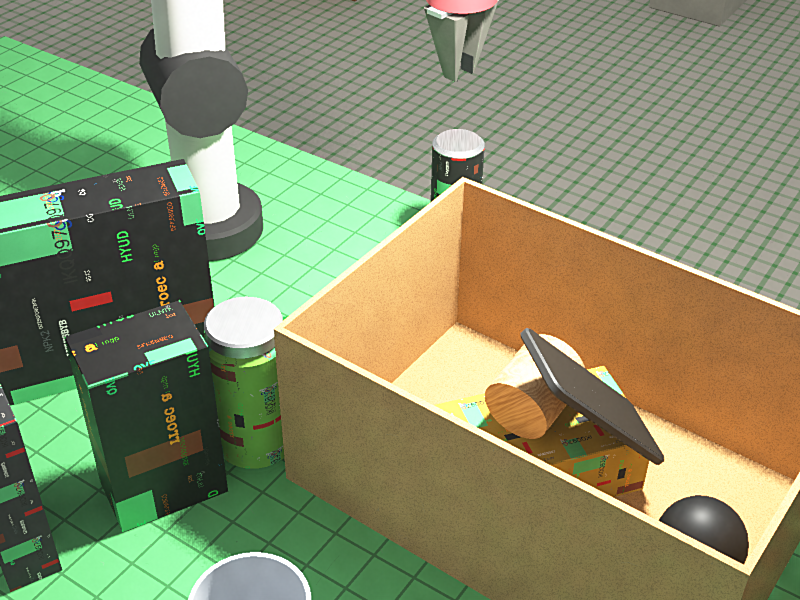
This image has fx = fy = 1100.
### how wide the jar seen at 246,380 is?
0.051 meters

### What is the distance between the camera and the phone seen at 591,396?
0.828 meters

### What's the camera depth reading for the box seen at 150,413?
0.837 meters

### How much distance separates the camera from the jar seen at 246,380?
0.879 meters

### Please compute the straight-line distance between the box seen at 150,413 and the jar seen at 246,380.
0.082 meters

